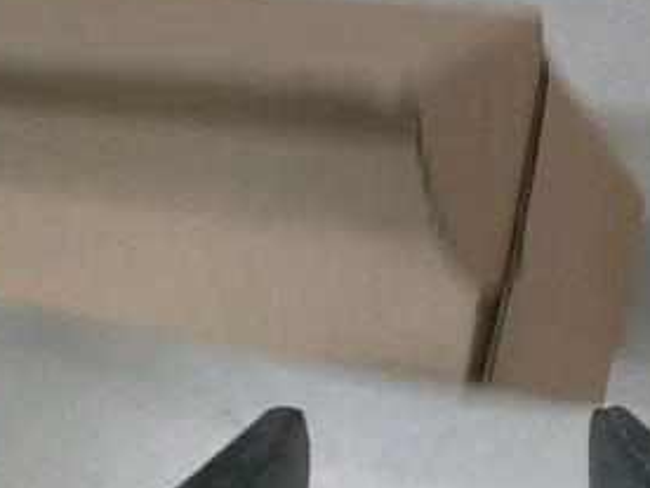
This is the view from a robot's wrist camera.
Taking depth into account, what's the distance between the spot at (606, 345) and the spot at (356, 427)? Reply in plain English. 3.1 in or so.
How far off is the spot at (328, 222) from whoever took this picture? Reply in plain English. Around 6.1 in.
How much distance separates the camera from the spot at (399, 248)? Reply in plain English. Estimated at 5.9 in.
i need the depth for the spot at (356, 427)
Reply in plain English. It's roughly 10.8 in from the lens.
